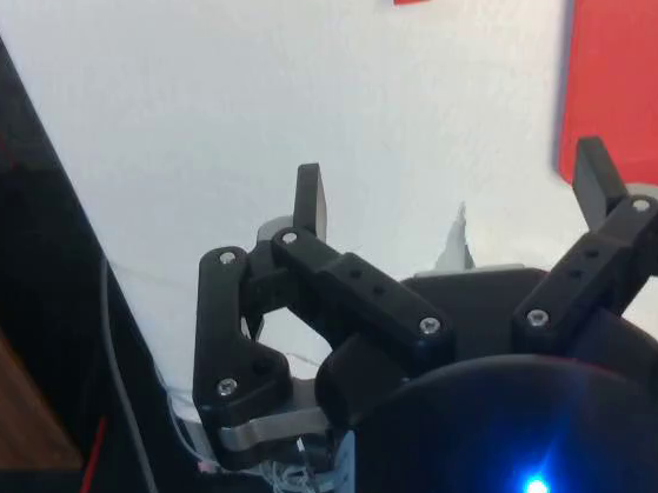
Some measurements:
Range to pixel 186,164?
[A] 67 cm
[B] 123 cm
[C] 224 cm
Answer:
[A] 67 cm
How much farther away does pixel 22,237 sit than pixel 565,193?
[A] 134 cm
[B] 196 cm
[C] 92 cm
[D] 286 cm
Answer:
[C] 92 cm
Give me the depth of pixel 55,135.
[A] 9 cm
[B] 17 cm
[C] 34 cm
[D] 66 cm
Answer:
[D] 66 cm
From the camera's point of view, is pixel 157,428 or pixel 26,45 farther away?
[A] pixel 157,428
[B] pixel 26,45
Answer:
[A] pixel 157,428
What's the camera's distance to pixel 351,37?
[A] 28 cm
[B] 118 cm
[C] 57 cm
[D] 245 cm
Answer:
[C] 57 cm
